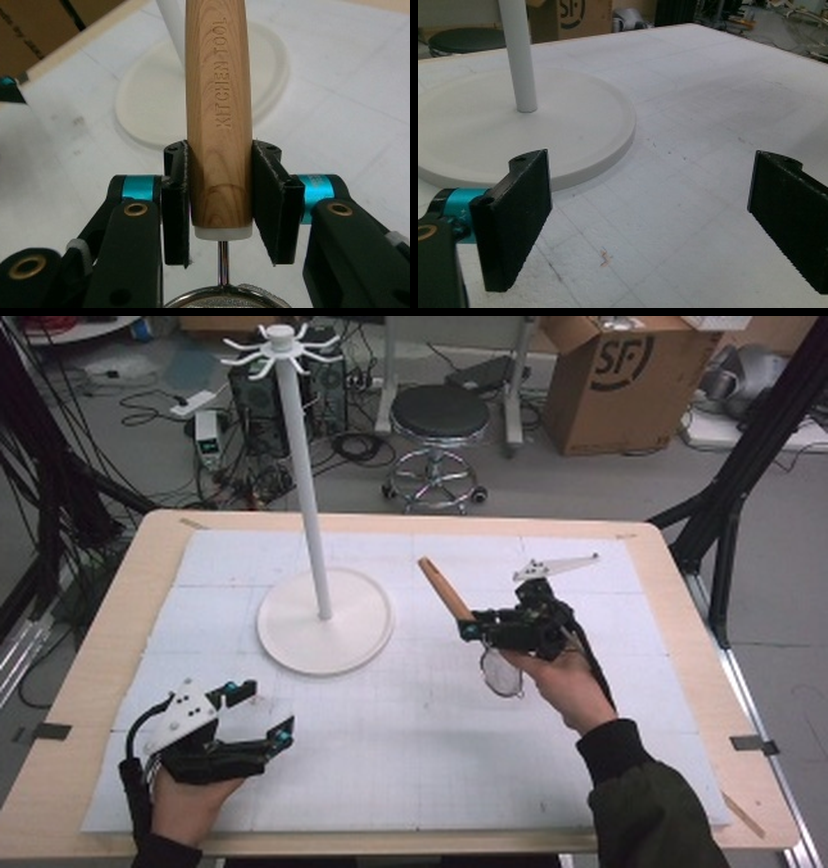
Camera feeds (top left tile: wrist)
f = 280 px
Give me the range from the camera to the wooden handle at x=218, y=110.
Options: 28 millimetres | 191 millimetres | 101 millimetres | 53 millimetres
101 millimetres
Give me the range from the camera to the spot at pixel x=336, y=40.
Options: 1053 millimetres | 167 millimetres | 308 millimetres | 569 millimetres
308 millimetres
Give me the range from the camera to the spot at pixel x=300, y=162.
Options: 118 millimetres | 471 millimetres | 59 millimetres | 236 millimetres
236 millimetres
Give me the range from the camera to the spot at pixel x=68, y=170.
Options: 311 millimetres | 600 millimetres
311 millimetres
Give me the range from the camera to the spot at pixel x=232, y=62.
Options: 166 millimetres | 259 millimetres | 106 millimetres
106 millimetres
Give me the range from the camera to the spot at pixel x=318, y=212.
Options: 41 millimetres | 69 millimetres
69 millimetres
